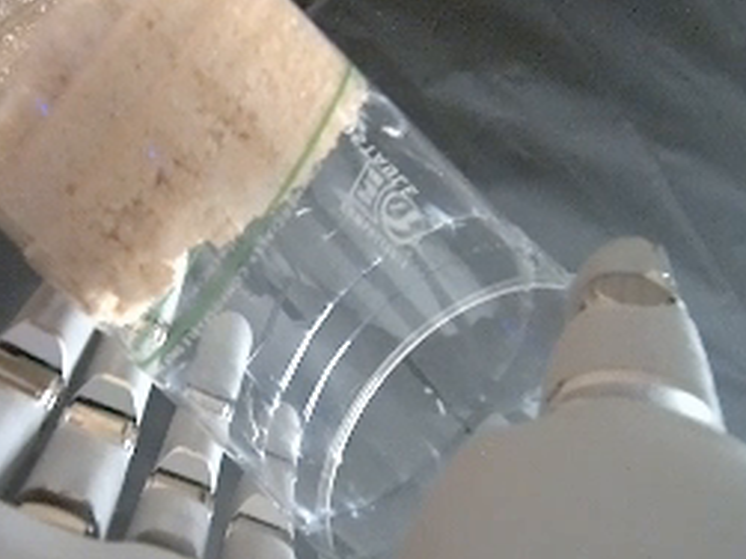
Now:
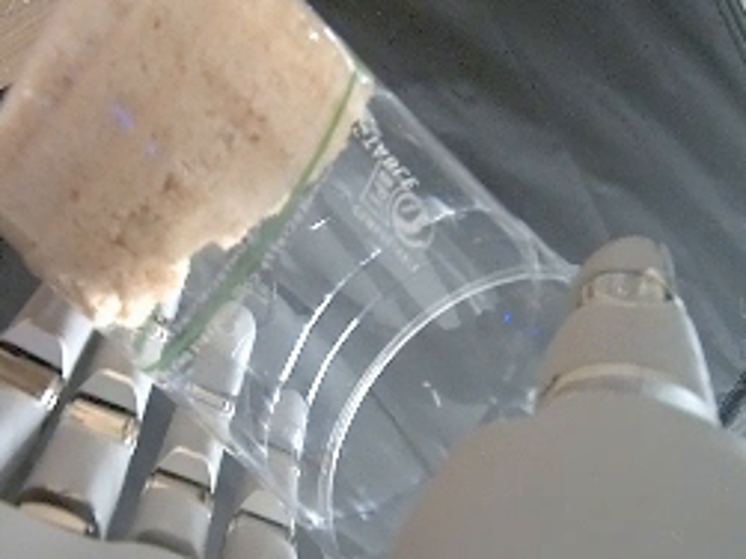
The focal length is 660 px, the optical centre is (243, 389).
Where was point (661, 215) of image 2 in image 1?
[734, 177]
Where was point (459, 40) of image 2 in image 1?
[505, 19]
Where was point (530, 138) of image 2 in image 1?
[588, 112]
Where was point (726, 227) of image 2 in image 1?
out of view
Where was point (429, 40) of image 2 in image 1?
[473, 23]
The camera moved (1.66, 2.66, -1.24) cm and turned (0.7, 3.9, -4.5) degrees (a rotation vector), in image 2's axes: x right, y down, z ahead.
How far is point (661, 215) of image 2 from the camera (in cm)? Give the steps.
Same point in image 1: (734, 177)
Lens distortion: small, but non-square pixels can throw off triangulation
Depth ≈ 87.7 cm
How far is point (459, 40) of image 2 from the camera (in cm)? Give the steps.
Same point in image 1: (505, 19)
Lens distortion: small, but non-square pixels can throw off triangulation
Depth ≈ 74.5 cm
